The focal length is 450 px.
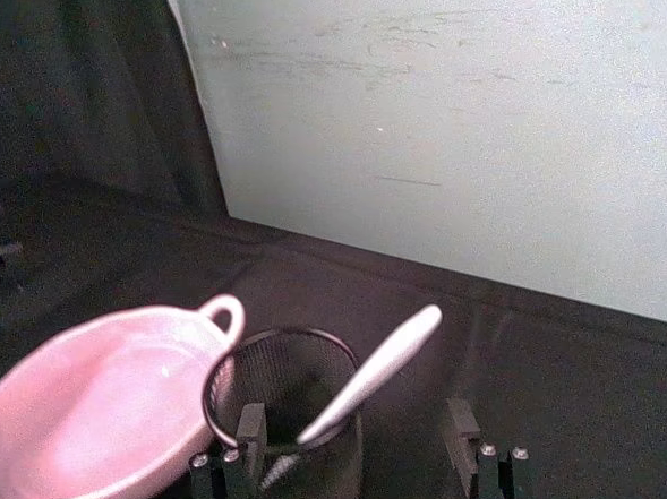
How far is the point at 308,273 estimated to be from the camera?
494 mm

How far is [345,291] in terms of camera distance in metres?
0.465

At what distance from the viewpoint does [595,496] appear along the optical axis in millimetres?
284

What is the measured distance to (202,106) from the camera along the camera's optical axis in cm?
93.9

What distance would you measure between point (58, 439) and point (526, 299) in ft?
1.339

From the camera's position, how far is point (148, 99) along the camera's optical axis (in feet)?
2.932

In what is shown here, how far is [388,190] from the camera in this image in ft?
2.712

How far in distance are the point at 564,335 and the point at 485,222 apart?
1.305 feet

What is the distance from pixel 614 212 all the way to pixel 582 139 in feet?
0.393

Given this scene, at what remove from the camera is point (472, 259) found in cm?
81.2

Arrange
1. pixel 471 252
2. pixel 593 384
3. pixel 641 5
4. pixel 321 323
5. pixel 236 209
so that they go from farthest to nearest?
pixel 236 209
pixel 471 252
pixel 641 5
pixel 321 323
pixel 593 384

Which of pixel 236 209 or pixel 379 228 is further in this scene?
pixel 236 209

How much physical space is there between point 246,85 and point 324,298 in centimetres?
57.5

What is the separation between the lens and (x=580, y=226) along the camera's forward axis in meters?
0.688

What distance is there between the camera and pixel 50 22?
756mm

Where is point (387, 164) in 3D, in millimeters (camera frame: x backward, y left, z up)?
(-800, -97, 152)

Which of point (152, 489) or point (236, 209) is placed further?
point (236, 209)

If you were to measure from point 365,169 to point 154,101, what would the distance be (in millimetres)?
454

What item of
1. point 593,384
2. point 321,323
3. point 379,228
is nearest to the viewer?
point 593,384

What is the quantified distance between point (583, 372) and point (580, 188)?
0.392 m

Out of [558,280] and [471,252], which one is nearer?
[558,280]

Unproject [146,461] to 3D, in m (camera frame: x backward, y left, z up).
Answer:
(-0.304, 0.130, -0.147)

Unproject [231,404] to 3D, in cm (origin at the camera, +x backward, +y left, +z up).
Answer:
(-26.9, 6.2, -9.5)
